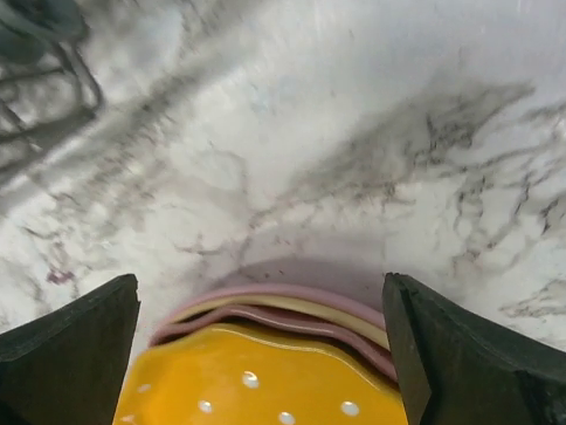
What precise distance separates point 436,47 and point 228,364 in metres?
0.165

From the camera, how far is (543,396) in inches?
2.43

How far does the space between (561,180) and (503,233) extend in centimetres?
3.1

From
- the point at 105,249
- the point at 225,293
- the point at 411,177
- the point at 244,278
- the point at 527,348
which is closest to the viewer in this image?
the point at 527,348

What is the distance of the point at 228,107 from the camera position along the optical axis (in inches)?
8.32

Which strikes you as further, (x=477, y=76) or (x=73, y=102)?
(x=73, y=102)

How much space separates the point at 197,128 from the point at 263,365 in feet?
0.381

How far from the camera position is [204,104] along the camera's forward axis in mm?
215

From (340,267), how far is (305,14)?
0.116 m

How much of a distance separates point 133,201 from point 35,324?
0.156m

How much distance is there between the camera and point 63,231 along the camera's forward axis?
279 millimetres

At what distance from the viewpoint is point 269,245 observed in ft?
0.772

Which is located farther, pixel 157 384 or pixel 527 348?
pixel 157 384

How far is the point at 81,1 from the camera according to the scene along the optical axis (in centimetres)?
21.3

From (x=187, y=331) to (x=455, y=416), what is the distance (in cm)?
14.7

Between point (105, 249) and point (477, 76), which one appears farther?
point (105, 249)

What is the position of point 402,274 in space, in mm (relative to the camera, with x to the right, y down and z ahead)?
(57, 30, 218)

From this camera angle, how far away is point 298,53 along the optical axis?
0.192m

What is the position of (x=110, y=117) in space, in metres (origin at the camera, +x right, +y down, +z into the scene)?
(-0.088, -0.048, 0.234)

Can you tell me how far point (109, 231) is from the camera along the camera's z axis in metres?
0.267

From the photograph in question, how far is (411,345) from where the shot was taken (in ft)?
0.414

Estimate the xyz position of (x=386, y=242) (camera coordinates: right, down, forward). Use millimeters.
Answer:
(48, 14, 214)

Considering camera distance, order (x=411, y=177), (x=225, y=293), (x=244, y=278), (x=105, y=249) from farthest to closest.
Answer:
(x=105, y=249), (x=244, y=278), (x=225, y=293), (x=411, y=177)
